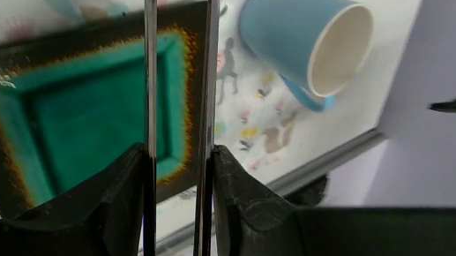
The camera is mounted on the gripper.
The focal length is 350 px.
**Is 320mm of forward travel enough to carry the fingertips beyond the point where they line up with the blue cup?**
Yes.

**Can you tell if your hand is to the right of the blue cup?**
No.

